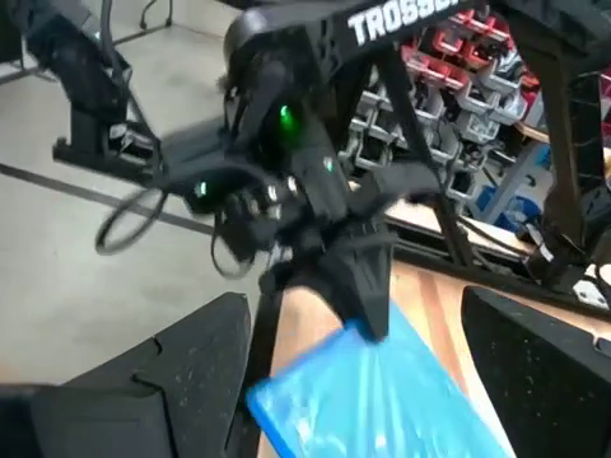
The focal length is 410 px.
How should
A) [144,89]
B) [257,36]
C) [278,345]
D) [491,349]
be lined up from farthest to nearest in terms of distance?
1. [144,89]
2. [278,345]
3. [257,36]
4. [491,349]

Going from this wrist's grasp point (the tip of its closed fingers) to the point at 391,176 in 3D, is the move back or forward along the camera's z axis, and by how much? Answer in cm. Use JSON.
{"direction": "forward", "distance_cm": 15.3}

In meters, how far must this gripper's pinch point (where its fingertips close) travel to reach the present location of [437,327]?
0.339

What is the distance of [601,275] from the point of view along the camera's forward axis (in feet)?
1.869

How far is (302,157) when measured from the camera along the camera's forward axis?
254 millimetres

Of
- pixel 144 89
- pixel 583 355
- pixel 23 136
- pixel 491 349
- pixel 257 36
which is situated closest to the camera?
pixel 583 355

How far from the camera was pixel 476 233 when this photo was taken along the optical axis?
1.831 ft

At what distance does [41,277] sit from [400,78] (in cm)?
121.7

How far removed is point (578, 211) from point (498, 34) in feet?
5.064

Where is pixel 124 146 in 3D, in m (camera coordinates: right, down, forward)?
(-0.201, -0.091, 0.461)

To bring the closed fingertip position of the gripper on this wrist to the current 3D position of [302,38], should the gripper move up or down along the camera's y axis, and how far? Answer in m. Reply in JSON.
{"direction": "up", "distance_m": 0.125}

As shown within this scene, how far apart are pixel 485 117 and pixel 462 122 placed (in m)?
0.098

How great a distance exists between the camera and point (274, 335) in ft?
1.123

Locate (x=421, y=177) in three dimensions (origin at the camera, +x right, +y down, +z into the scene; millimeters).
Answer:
(78, -34, 273)

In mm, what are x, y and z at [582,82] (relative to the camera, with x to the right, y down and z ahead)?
(258, -137, 372)

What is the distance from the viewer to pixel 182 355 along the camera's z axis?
0.067m

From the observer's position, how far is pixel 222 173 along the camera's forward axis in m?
0.252

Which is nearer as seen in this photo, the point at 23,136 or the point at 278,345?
the point at 278,345

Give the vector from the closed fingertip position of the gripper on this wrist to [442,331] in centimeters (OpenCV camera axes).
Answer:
(12.5, 8.5, 30.3)

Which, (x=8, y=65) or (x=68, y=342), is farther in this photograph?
(x=8, y=65)

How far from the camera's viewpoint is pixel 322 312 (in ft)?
1.247

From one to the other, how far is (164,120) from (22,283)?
3.771ft

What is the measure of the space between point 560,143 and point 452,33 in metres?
1.528

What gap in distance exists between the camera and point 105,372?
0.203 ft

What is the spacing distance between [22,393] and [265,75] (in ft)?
0.705

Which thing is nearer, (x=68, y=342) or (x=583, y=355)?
(x=583, y=355)

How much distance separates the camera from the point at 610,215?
0.471m
